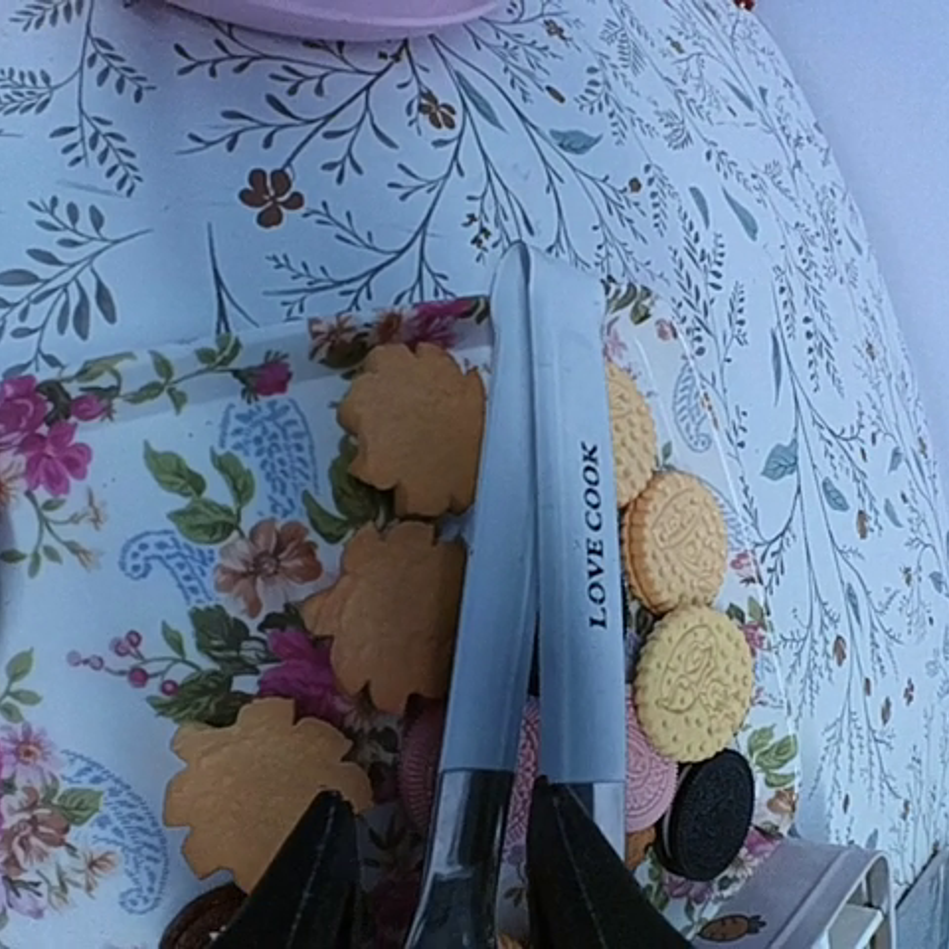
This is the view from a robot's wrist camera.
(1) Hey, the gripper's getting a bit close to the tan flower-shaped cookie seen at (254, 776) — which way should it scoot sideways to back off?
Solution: right
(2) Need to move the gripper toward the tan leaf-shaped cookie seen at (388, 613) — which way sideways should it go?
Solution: left
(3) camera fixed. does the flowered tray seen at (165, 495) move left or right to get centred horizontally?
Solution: right
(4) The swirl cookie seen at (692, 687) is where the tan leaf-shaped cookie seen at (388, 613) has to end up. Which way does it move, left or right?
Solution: right
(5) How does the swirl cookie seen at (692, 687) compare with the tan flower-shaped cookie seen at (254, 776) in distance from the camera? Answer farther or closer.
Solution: farther
